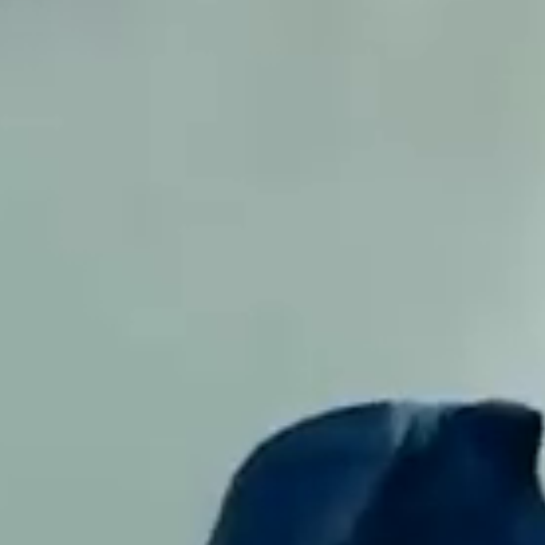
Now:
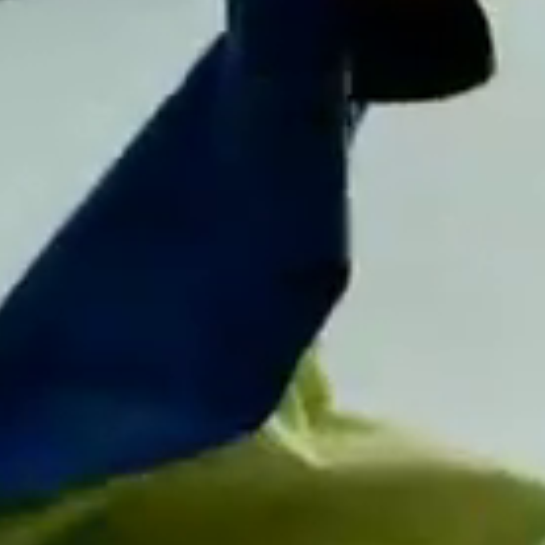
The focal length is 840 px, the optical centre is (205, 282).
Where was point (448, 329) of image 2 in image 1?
out of view
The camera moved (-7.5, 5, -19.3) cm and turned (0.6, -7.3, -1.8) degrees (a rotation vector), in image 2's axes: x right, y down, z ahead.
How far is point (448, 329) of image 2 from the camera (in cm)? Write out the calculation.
Same point in image 1: out of view, so can't triangulate
Estimated depth ≈ 36.8 cm
